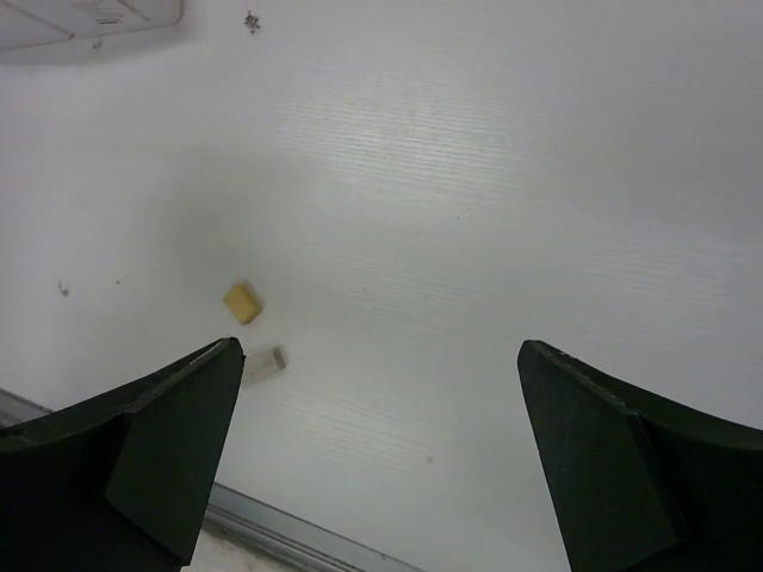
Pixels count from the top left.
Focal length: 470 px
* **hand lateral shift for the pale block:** Left 102 millimeters.
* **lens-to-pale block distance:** 420 millimeters.
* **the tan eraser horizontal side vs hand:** Left.
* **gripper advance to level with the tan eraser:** 184 millimeters.
